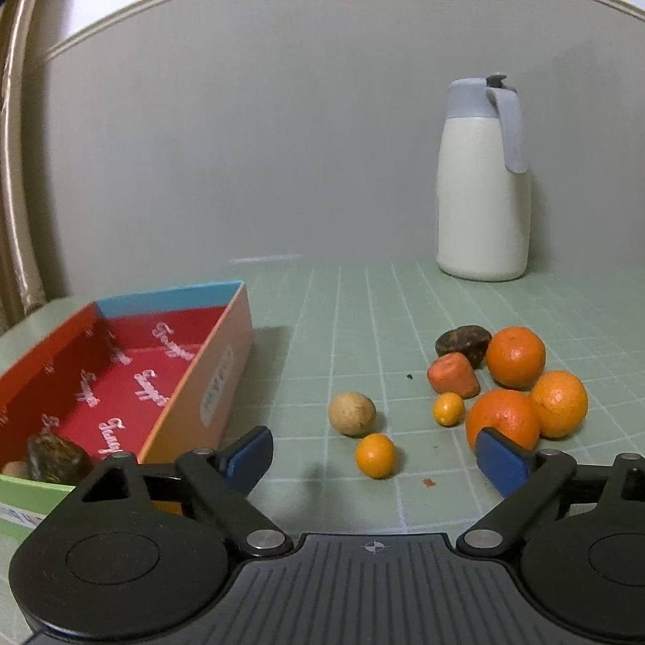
Q: Does the tan nut-like fruit seen at (352, 413) have a width larger than 1cm?
Options: Yes | No
A: Yes
Q: Range to the green mat seen at (623, 348)?
Options: 29.5cm | 7.2cm | 14.6cm
A: 29.5cm
Q: Quick check: how far is the tan nut-like fruit seen at (352, 413) from the small kumquat seen at (375, 455)?
Options: 6.7cm | 0.7cm | 3.2cm | 1.5cm
A: 3.2cm
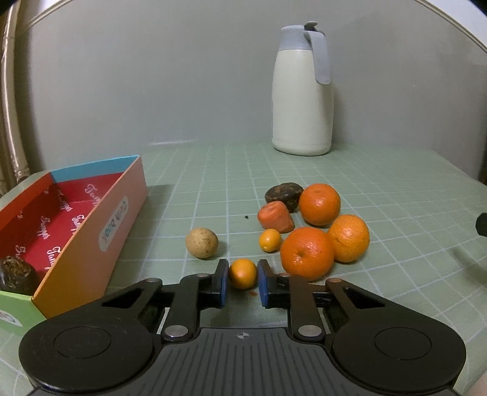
Q: Does the tan round fruit seen at (201, 243) have a width larger than 5cm?
Options: No | Yes
A: No
Q: Range to the dark brown fruit seen at (284, 192)?
Options: 51.2cm | 5.2cm | 11.1cm | 23.8cm
A: 23.8cm
Q: Quick check: how far is the reddish chunk seen at (275, 216) from the dark brown fruit seen at (284, 192)?
Options: 3.8cm | 7.8cm
A: 3.8cm
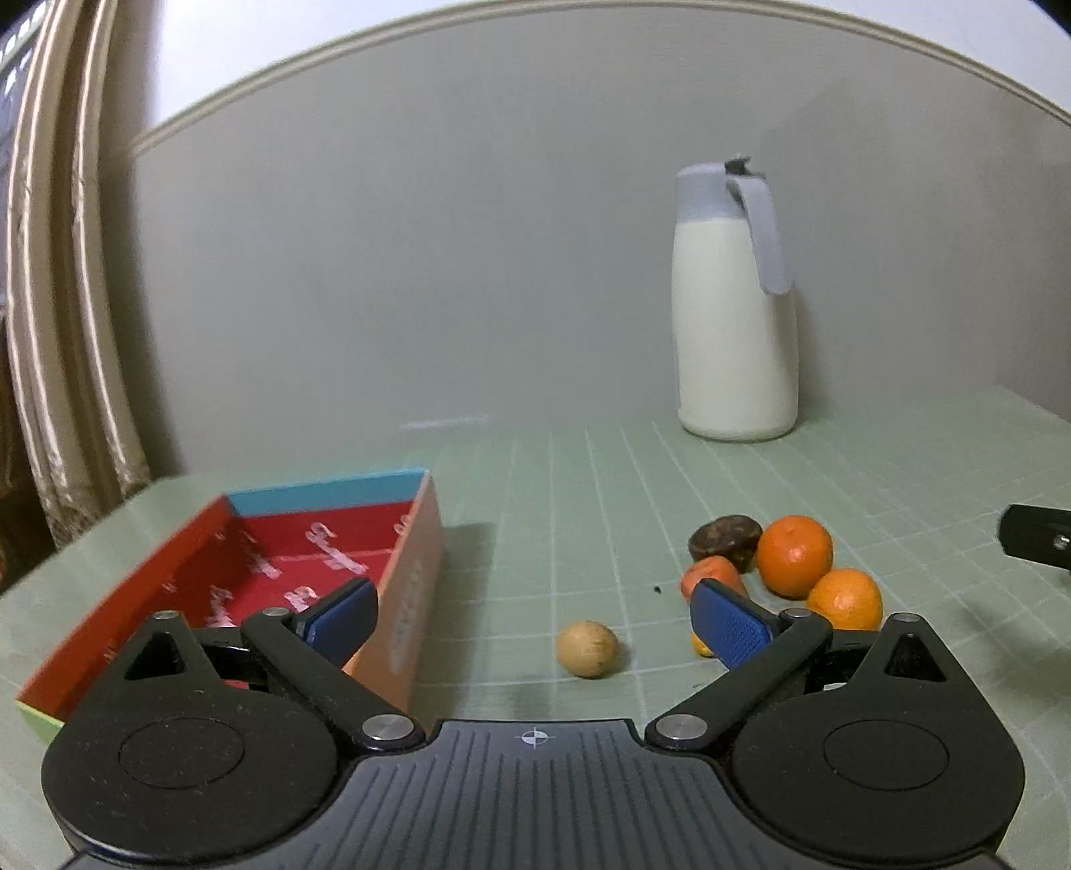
Q: Range to the red-lined box seen at (268, 556)?
Options: 4.8cm | 33.8cm | 9.2cm | 17.6cm
A: 33.8cm
Q: Quick check: how far is the tan round fruit seen at (588, 648) from the red-lined box seen at (268, 556)?
Options: 65.9cm | 26.4cm | 41.7cm
A: 26.4cm
